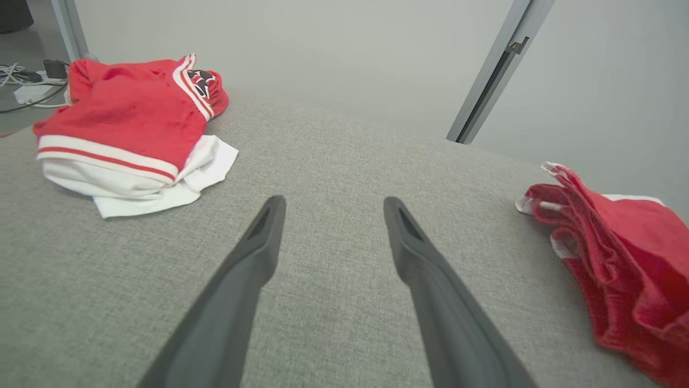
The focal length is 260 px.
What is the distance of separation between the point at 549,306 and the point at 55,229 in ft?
1.09

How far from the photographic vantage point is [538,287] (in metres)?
0.19

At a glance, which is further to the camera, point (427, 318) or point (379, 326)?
point (379, 326)

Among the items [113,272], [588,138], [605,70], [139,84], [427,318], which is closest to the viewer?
[427,318]

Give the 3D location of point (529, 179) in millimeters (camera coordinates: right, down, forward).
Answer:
(236, -10, 326)

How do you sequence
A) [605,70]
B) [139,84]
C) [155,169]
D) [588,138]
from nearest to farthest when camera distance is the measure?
[155,169]
[139,84]
[605,70]
[588,138]

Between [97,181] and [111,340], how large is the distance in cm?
10.6

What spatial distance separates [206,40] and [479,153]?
64.8cm

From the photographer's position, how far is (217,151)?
0.23 meters

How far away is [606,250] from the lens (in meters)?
0.17

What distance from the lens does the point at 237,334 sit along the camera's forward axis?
61 millimetres

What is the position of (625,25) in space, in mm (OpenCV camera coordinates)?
(561, -321, 478)

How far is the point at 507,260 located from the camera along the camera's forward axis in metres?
0.20

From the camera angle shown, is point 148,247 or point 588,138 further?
point 588,138

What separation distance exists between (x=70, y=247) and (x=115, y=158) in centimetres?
6.3

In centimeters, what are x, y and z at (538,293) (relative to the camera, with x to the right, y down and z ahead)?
(14.1, 7.7, 18.5)

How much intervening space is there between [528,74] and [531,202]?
469mm

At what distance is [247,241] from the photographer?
8.0cm

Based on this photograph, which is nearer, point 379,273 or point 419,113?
point 379,273

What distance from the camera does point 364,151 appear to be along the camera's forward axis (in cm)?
29.3

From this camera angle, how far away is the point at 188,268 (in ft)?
0.51

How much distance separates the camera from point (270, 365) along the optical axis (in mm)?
128

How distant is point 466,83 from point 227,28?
560 millimetres
